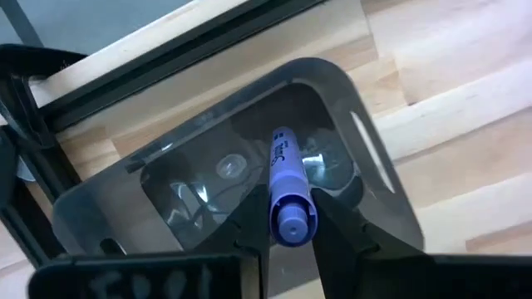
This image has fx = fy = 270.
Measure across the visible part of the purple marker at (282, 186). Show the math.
Actual size: about 1.5 cm
Edge pixels: (269, 186), (308, 186)
Size in the image = 308 - 269 = 39 px
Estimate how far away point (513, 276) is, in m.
0.037
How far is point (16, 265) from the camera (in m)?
0.273
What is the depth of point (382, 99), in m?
0.210
